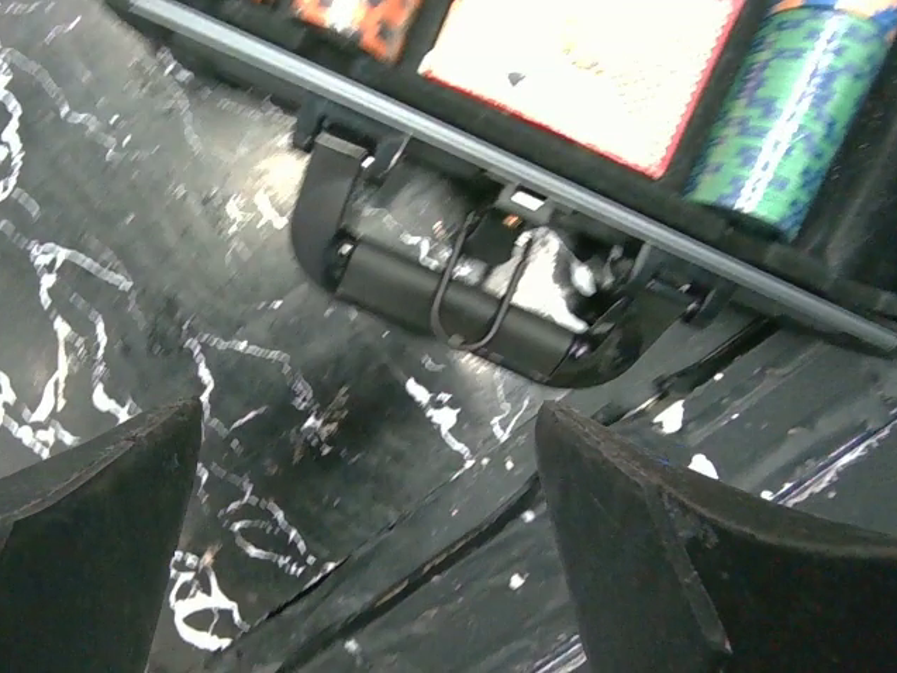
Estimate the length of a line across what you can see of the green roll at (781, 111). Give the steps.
Real size ≈ 3.7 cm
Edges: (734, 87), (841, 141)
Size in pixels = √((841 - 734)² + (141 - 87)²) = 120 px
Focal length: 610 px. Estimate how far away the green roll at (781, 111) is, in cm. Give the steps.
Distance = focal length · real size / size in pixels = 610 · 3.7 / 120 = 18.8 cm
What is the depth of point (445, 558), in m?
0.264
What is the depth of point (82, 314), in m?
0.242
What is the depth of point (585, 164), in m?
0.199
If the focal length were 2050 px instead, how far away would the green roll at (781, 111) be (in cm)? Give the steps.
Distance = focal length · real size / size in pixels = 2050 · 3.7 / 120 = 63.2 cm
